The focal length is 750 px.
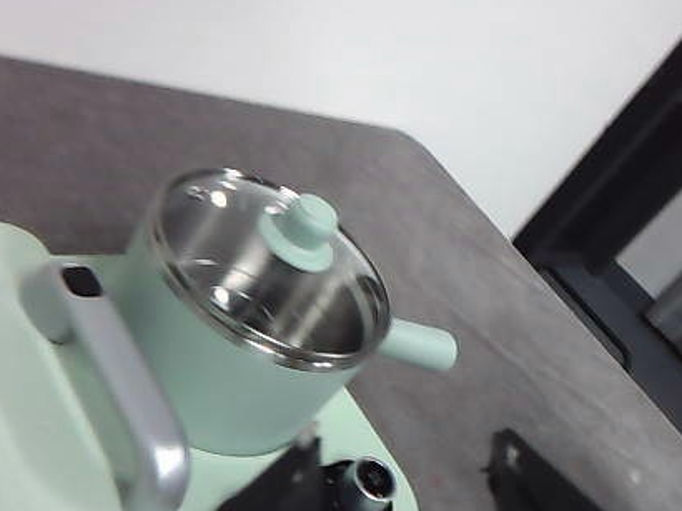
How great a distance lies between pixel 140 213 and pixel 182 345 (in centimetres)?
28.5

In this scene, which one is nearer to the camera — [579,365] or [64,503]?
[64,503]

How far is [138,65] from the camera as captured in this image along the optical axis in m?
0.821

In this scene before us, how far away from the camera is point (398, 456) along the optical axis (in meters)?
0.610

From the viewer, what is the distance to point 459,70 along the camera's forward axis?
1.136 metres

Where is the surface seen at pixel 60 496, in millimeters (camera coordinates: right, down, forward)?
(-121, 105, 340)

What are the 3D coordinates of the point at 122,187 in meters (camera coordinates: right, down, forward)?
(-0.188, -0.059, 0.676)

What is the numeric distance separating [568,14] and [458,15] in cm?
24.3

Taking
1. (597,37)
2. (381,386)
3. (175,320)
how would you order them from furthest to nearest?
(597,37), (381,386), (175,320)

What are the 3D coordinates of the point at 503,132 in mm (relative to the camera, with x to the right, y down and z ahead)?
(288, -219, 1329)

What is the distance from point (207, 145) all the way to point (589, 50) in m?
0.789

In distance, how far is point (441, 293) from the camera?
85.2 centimetres

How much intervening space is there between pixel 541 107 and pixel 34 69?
0.887 metres

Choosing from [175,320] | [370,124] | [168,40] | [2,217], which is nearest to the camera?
[175,320]

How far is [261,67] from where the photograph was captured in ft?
3.008

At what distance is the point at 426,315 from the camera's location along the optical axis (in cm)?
79.9

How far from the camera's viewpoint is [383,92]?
1080 millimetres

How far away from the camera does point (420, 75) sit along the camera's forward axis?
1.091 m

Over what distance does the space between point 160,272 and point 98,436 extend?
87 millimetres

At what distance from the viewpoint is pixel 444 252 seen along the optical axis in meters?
0.931

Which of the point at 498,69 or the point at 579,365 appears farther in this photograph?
the point at 498,69

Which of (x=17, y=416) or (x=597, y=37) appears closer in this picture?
(x=17, y=416)

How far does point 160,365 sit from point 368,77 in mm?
706
